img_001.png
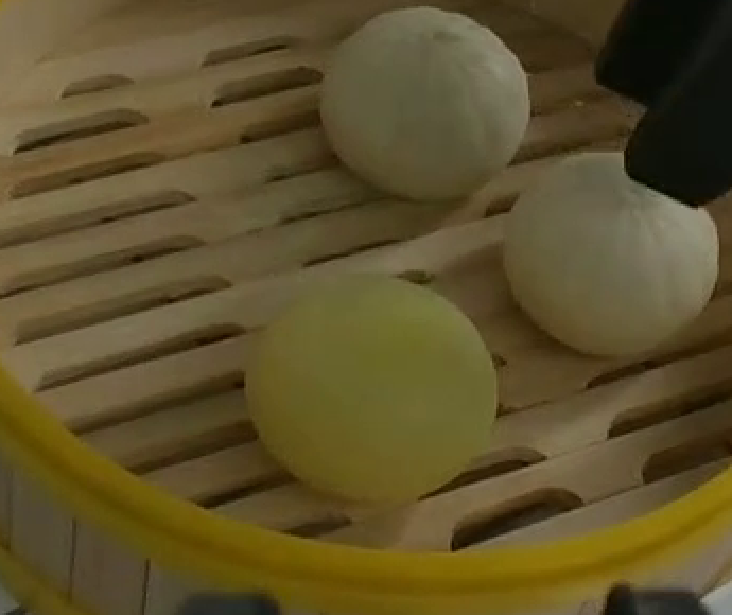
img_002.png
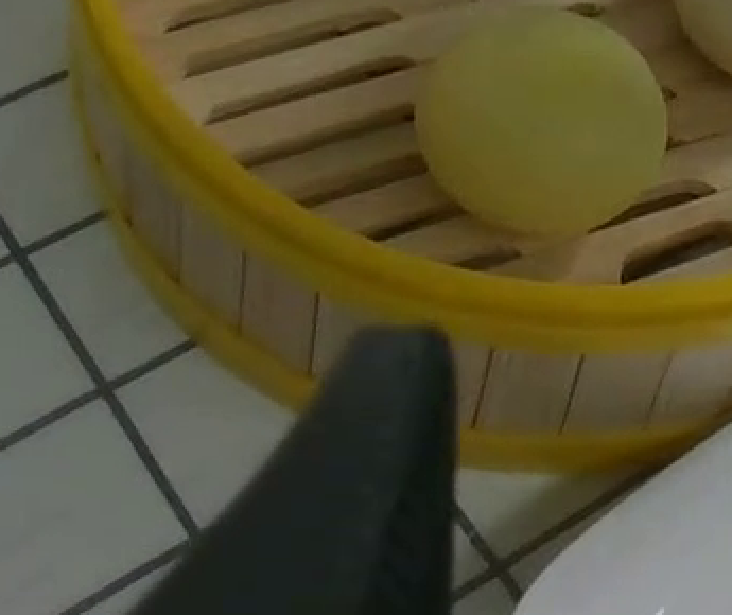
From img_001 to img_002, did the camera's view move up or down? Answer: down
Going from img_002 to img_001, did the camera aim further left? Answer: no
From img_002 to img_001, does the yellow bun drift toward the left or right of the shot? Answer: left
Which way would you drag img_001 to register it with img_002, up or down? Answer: up
